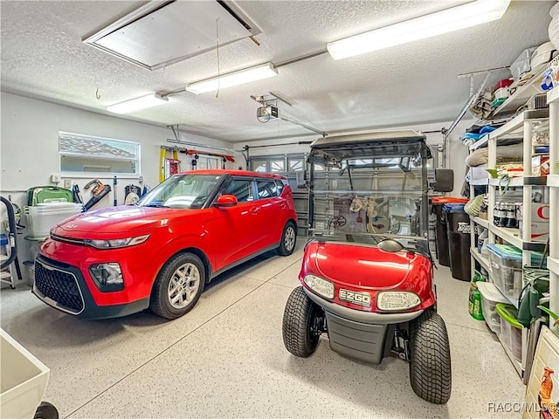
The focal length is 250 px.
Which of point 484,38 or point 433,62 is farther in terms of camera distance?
point 433,62

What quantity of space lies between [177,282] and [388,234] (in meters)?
2.14

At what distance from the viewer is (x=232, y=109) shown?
174 inches

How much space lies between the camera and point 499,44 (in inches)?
91.0

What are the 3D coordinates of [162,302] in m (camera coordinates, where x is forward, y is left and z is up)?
(2.46, 1.16, -0.92)

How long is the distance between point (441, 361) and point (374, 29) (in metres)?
2.46

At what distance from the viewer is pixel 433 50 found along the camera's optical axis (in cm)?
244

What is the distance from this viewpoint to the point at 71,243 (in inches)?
89.3

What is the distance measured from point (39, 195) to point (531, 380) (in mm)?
5611

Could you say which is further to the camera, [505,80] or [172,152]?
[172,152]

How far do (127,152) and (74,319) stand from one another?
3550 millimetres

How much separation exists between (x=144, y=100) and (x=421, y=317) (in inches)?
171

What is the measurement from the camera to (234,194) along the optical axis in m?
3.55

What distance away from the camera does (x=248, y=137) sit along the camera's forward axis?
719 centimetres

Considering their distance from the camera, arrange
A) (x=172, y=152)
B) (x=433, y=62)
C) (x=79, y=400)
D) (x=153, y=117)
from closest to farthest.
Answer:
1. (x=79, y=400)
2. (x=433, y=62)
3. (x=153, y=117)
4. (x=172, y=152)

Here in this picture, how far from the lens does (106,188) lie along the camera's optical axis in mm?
4707

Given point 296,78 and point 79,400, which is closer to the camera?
point 79,400

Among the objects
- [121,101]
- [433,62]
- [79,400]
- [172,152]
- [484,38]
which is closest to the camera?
[79,400]

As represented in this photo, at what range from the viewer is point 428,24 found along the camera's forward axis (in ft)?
6.32

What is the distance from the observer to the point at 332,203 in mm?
2334

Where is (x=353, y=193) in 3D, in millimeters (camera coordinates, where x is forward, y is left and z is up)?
(2281, -677, 148)

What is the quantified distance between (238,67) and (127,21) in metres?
1.15

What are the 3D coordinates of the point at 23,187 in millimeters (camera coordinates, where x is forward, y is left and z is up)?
(3658, 3771, 328)
